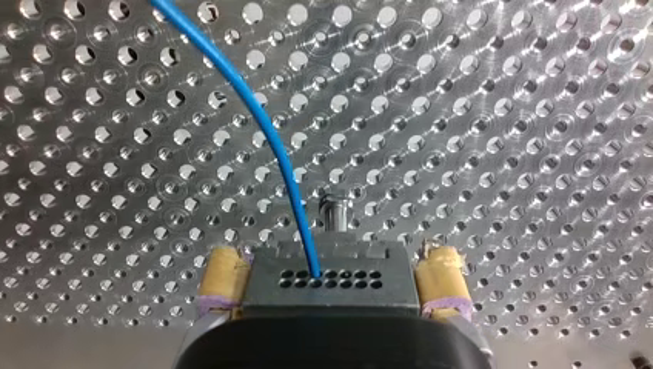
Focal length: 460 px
Could you estimate how far the surface at <171, 214> is from the camera (inches)?
=> About 10.3 in.
What's the depth to the surface at <525, 349> (inches)?
=> About 12.1 in.
i need the depth for the surface at <635, 69>
(in inches)
=> About 8.5 in.
What's the depth of the surface at <185, 288> in this frame (inches)?
=> About 11.3 in.
Give me the depth of the surface at <237, 229>. (in inches)
=> About 10.4 in.
what is distance between the surface at <524, 243> and the surface at <171, 214>
(in inches)
=> About 7.9 in.
What distance is the surface at <562, 197> from the camera at (inches)?
=> About 9.9 in.
what's the real distance the surface at <635, 69> to the surface at <185, 288>
(in inches)
=> About 10.6 in.
